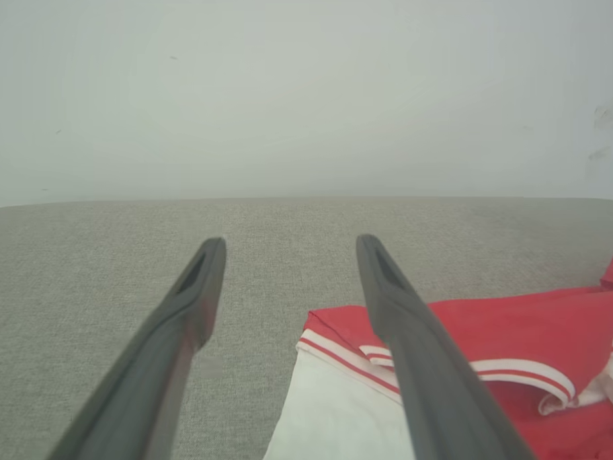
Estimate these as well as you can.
- Estimate the true distance between the surface at (50, 70) and the surface at (325, 146). (Unit: centimeters)
- 46.1 cm
- What's the camera's distance to the surface at (1, 234)? (Unit: centimeters)
- 36.3 cm
- How far is the surface at (9, 105) from me, looking through this camera? (Unit: centimeters)
- 51.1 cm
